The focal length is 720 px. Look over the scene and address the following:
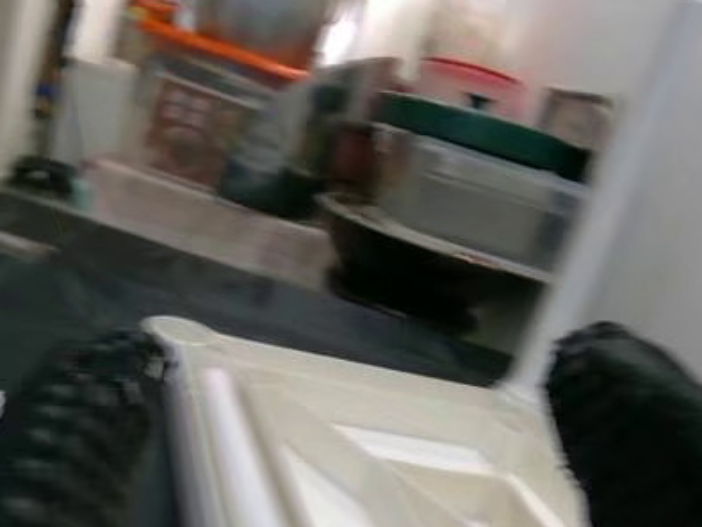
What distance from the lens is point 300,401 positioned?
0.516 meters

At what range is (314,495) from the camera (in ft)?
1.287

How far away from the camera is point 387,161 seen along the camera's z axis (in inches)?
42.78

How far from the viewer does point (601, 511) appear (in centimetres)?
8.6

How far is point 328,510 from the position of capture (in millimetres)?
385

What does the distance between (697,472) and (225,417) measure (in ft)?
1.284

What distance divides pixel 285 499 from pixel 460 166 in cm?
73.3

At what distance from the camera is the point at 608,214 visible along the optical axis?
25.73 inches

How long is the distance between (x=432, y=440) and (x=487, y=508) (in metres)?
0.083

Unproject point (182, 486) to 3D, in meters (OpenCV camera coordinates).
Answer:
(-0.096, 0.127, 0.396)

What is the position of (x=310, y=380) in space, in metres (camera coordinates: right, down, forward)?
(-0.032, 0.092, 0.559)

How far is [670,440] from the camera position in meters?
0.078

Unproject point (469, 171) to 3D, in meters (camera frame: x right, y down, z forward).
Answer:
(0.163, -0.127, 1.040)

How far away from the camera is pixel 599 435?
89 millimetres

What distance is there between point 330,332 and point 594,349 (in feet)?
2.302

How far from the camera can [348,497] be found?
0.408m
